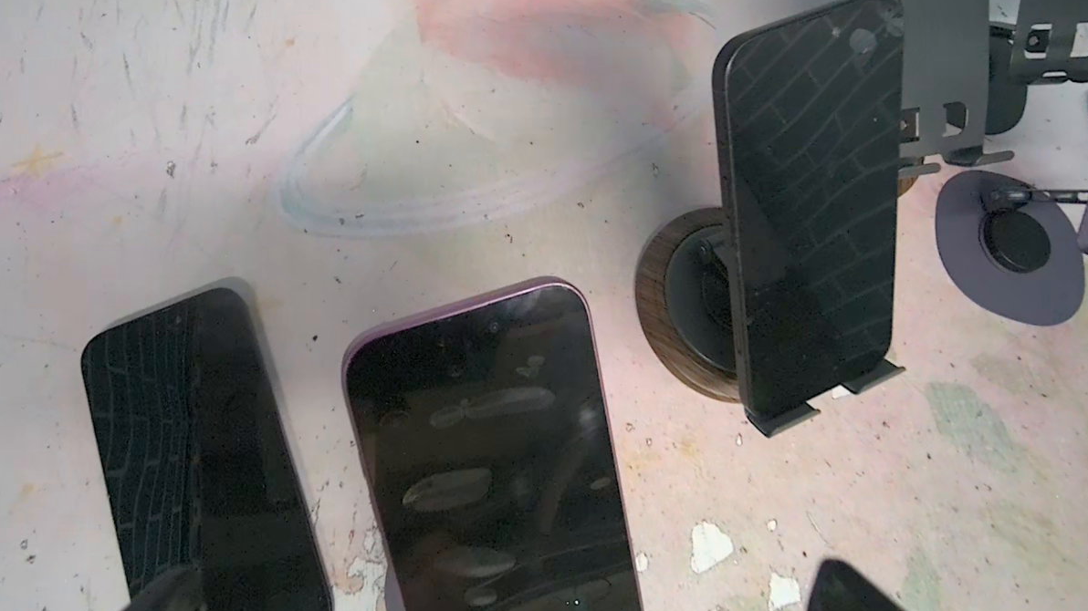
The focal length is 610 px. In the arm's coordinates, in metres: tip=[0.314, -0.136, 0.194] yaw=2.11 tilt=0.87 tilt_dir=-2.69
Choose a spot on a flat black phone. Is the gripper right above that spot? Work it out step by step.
Flat black phone: at (208, 471)
Where the gripper would land: (464, 558)
Gap right in the image ≈ -0.104 m
Gap up in the image ≈ 0.029 m
Image right, in the arm's axes = (cos(yaw), sin(yaw)) = (cos(2.11), sin(2.11)) = (-0.513, 0.858)
Image up, in the arm's axes = (-sin(yaw), cos(yaw)) = (-0.858, -0.513)
Move = gap right × image right + gap up × image up = -0.104 × (-0.513, 0.858) + 0.029 × (-0.858, -0.513) = (0.028, -0.104) m
New position = tip + move = (0.314, -0.136) + (0.028, -0.104) = (0.342, -0.240) m
Distance to move = √(0.028² + (-0.104)²) = 0.108 m
Lined up (within 0.02 m)? 0.108 ≥ 0.02, so no
